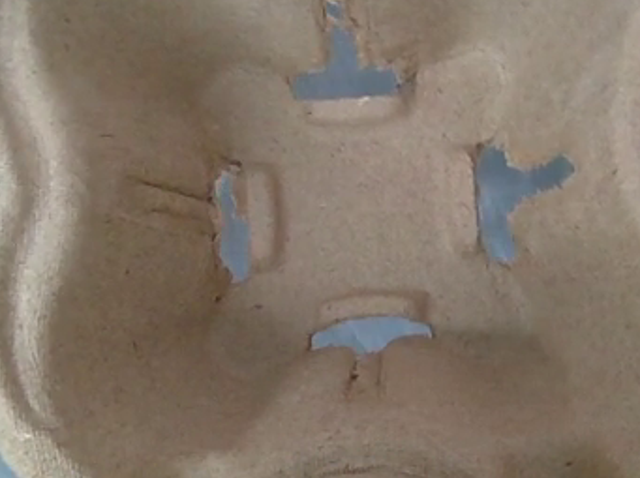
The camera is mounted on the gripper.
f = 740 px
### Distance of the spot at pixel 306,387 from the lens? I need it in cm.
about 11.1 cm

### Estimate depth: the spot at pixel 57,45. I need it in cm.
about 10.8 cm

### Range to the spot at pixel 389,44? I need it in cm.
about 12.5 cm

